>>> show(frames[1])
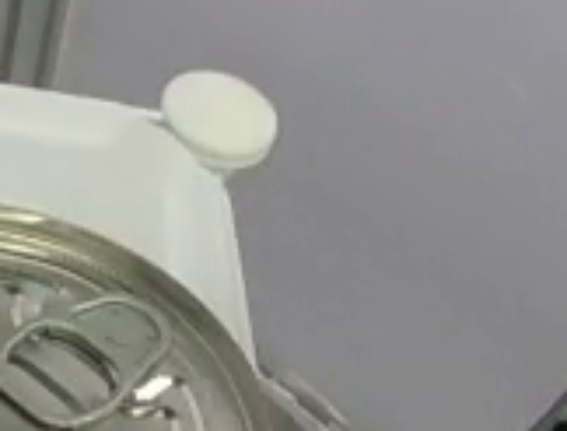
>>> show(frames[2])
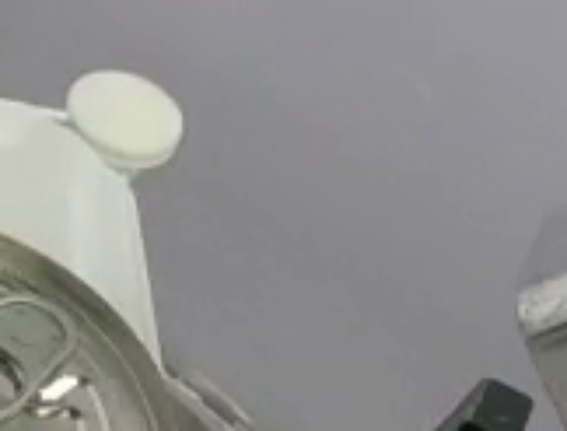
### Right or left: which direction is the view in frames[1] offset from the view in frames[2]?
left

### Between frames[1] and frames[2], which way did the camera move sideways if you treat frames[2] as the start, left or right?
left

